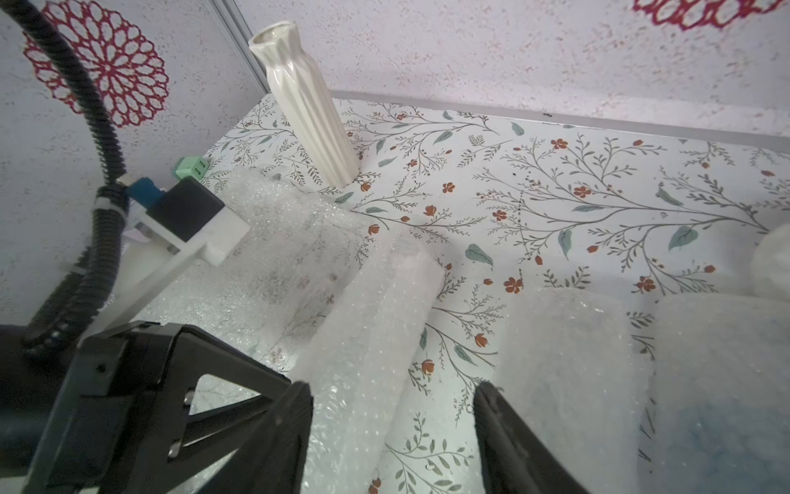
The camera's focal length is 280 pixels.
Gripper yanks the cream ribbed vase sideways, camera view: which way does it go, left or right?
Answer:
right
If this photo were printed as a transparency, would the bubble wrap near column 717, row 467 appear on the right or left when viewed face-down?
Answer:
left
